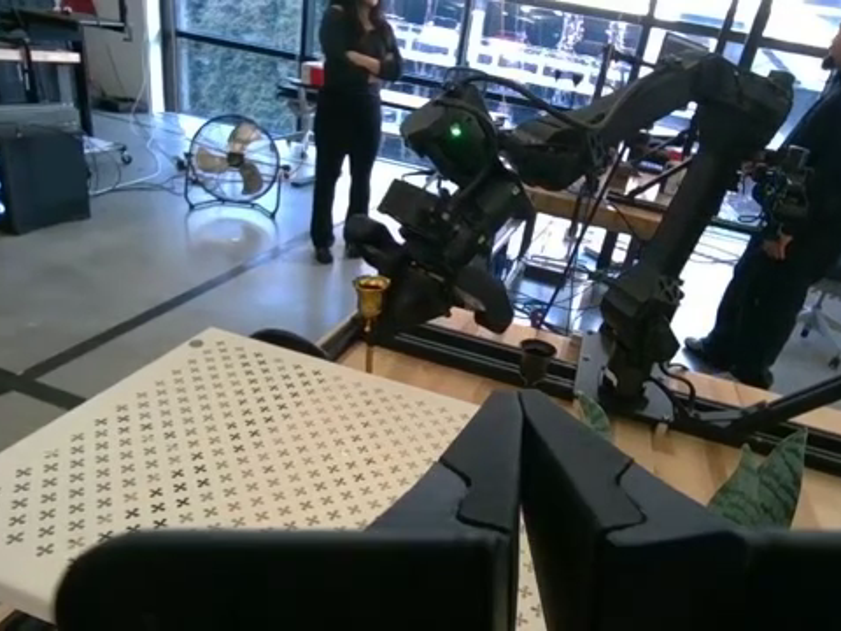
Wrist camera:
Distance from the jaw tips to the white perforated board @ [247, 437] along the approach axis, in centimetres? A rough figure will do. It's 20 cm.
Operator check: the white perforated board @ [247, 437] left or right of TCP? Left.
